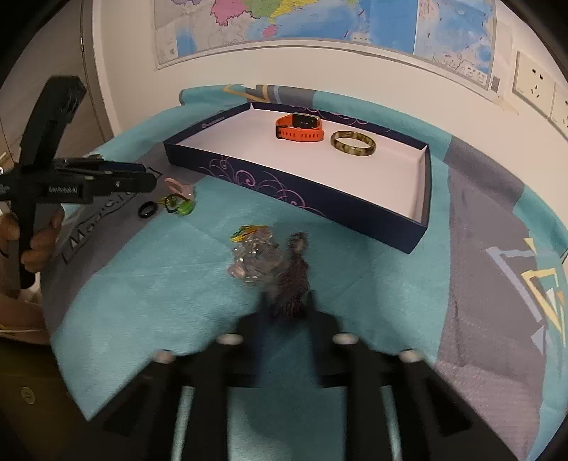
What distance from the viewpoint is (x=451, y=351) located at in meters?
0.099

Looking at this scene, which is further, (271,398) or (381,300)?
(381,300)

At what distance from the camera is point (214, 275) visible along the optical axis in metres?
0.142

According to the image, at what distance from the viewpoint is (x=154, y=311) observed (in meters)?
0.123

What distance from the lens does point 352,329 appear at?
117mm

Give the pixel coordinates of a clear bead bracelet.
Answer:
[252, 258]

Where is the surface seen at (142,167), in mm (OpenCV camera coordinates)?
(-168, -92, 204)

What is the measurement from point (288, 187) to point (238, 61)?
440 mm

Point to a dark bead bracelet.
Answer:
(293,272)

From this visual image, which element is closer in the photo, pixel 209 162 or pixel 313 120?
pixel 209 162

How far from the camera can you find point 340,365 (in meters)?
0.068

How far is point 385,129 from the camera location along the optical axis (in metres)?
0.247

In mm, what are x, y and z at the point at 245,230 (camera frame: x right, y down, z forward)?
(-29, -11, 156)

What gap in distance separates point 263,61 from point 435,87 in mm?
342

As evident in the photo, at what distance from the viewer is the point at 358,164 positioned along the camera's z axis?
23.0 cm

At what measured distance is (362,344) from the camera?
0.241ft

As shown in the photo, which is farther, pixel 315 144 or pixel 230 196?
pixel 315 144

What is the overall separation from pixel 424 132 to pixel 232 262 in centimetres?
34.9

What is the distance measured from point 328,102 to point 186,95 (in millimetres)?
431
